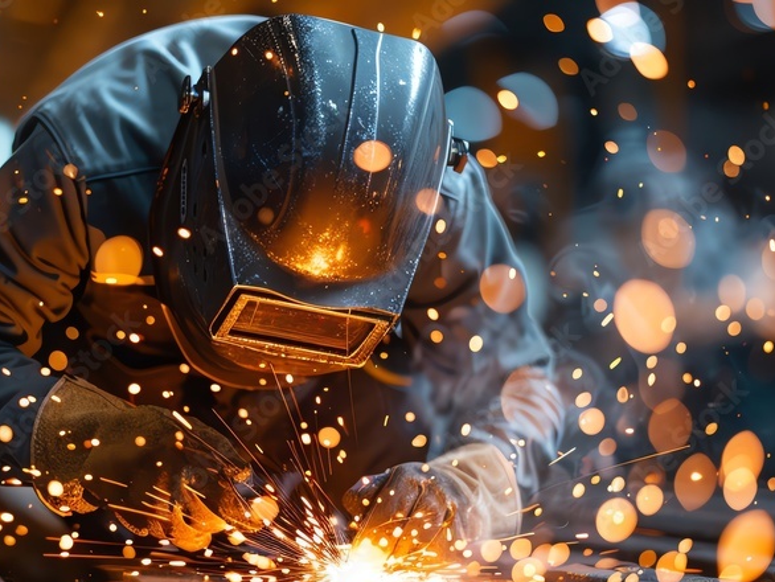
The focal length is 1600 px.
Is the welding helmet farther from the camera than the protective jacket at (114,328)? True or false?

false

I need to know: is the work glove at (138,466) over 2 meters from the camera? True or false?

false

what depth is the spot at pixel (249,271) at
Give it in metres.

1.27

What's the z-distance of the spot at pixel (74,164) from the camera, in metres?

1.40

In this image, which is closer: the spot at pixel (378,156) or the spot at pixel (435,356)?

spot at pixel (378,156)

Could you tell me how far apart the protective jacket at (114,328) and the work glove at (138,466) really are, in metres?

0.23

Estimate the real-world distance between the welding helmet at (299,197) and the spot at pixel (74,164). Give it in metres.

0.25

